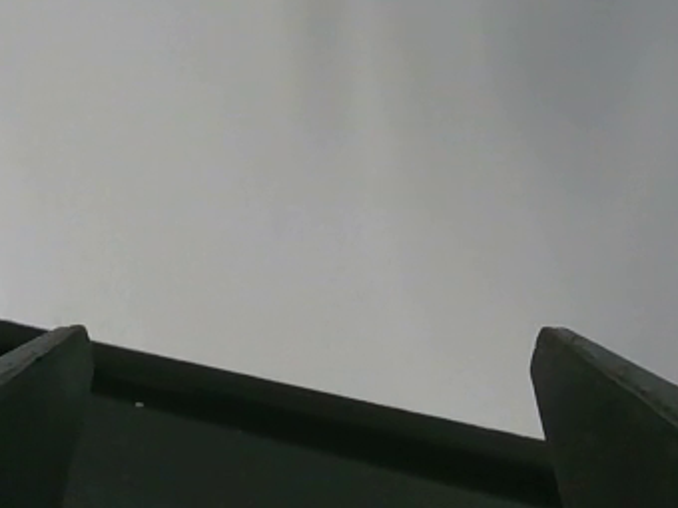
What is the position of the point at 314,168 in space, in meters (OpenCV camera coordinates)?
(-0.012, -0.035, 0.316)

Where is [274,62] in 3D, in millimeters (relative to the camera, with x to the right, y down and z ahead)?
(-28, -77, 306)

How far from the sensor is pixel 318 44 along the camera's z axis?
0.30m

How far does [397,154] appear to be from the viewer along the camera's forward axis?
297mm

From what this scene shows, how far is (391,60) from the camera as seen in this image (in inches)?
11.19

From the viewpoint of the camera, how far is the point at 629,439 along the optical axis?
0.12 meters

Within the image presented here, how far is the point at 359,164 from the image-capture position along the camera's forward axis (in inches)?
12.02

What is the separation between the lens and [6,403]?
0.11 meters

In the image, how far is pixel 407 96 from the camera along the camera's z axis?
0.29 metres

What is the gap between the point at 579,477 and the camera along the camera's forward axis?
13.5 centimetres

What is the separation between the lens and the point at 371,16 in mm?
282
